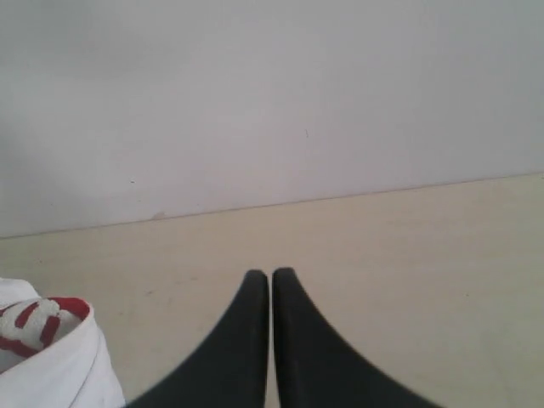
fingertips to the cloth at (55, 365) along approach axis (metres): 0.15
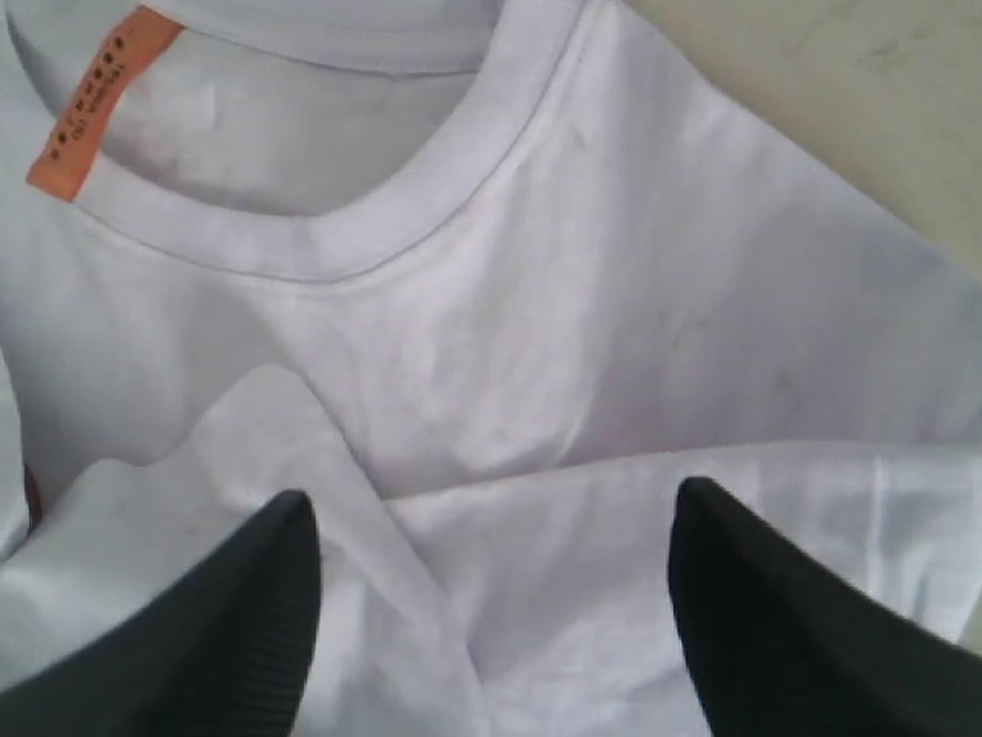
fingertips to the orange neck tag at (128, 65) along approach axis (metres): 0.11
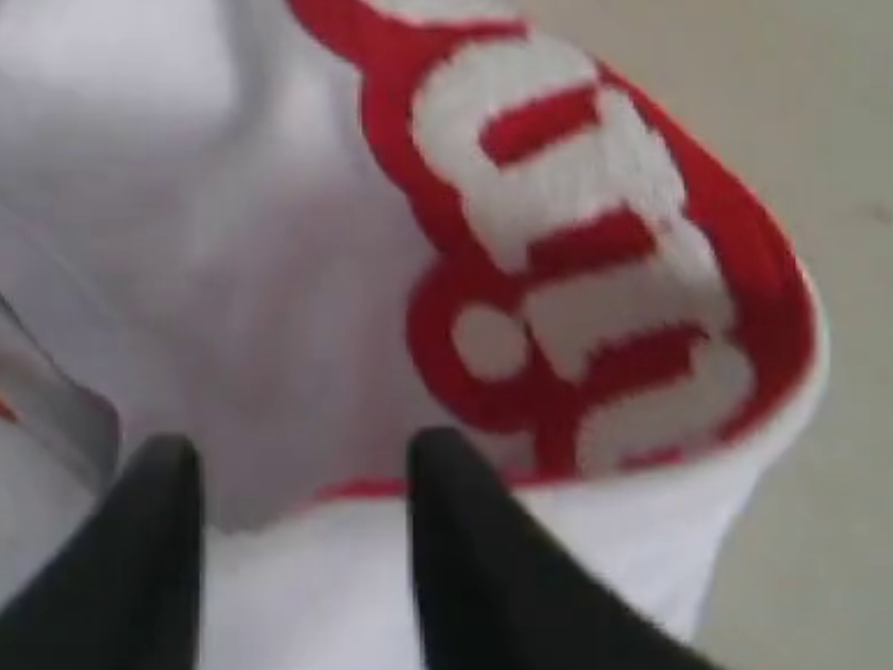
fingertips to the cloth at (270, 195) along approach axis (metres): 0.16
